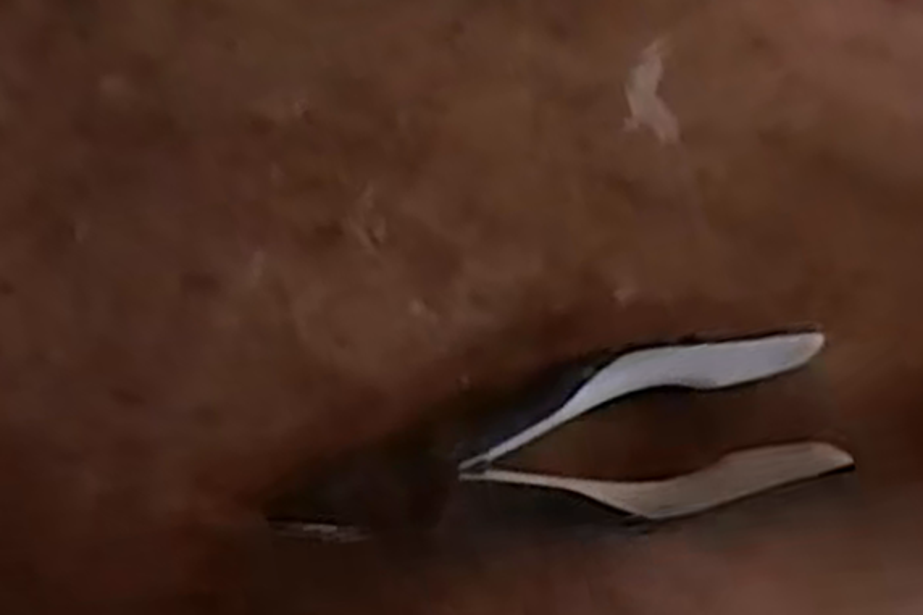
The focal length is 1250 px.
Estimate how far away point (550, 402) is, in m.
0.429
